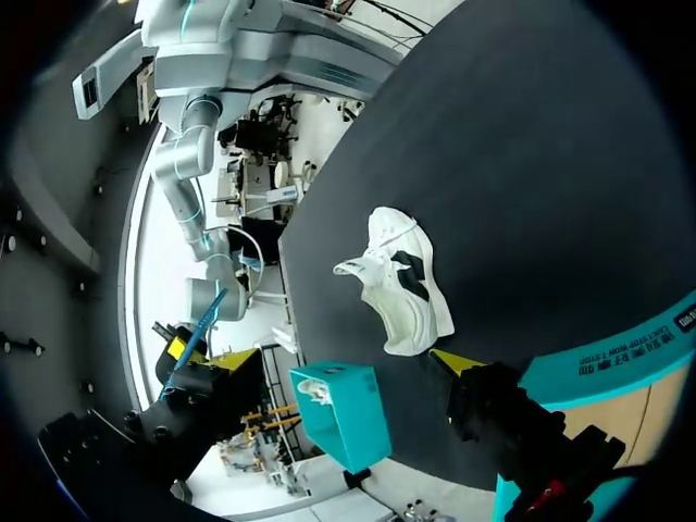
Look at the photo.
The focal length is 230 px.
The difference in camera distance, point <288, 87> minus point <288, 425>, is -193.2 centimeters.
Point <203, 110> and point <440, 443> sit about 107.0 centimeters from each other.
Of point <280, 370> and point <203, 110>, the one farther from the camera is point <280, 370>.
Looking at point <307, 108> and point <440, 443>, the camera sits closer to point <440, 443>.
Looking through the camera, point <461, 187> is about 33.0 centimeters away.
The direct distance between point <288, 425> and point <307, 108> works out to 458.1 centimeters.
